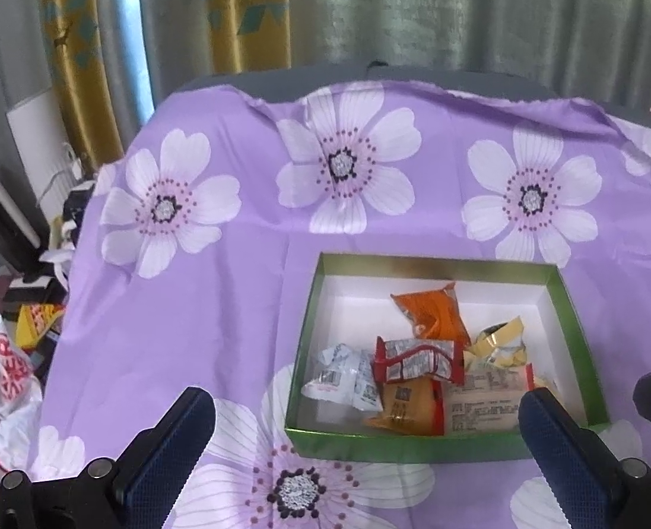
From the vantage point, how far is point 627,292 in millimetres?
386

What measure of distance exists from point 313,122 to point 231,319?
0.965ft

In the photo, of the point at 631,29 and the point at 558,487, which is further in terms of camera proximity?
the point at 631,29

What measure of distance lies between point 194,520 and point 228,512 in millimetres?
35

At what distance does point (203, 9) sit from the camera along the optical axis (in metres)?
0.752

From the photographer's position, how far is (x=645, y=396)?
0.082m

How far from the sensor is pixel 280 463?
29.4 cm

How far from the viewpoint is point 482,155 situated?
1.626 ft

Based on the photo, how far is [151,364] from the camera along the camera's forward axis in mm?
373

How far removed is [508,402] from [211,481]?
269 mm

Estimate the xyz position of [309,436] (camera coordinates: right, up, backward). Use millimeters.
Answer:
(-14, -128, -252)

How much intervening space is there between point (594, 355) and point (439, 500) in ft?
0.816

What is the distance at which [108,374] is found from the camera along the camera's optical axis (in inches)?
14.31

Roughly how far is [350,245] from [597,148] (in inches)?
17.33

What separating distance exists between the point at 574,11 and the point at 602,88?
249 mm

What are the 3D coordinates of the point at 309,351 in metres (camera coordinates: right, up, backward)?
(-0.016, -0.082, -0.339)

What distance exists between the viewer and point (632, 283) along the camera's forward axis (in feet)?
1.308

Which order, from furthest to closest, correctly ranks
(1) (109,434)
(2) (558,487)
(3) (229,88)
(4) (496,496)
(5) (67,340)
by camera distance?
(3) (229,88) > (5) (67,340) > (1) (109,434) > (4) (496,496) > (2) (558,487)

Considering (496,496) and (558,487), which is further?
(496,496)

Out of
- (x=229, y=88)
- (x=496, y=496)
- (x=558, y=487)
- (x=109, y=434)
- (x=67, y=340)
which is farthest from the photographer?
(x=229, y=88)

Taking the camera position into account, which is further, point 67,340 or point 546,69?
point 546,69

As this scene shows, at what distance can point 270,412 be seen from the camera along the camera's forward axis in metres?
0.333

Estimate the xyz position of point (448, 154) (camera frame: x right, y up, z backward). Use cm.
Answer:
(17.8, 16.6, -50.2)
